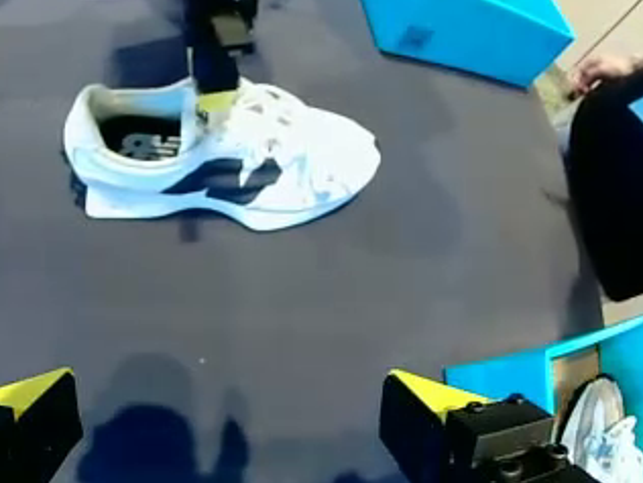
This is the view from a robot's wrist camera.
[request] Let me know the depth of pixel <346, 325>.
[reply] 0.403 m
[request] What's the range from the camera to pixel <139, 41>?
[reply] 0.422 m
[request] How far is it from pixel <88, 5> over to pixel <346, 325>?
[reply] 0.482 m
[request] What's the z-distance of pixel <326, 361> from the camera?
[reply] 0.385 m
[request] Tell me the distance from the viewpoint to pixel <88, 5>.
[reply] 0.415 m
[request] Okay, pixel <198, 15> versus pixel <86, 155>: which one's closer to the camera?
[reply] pixel <198, 15>
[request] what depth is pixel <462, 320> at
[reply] 0.453 m
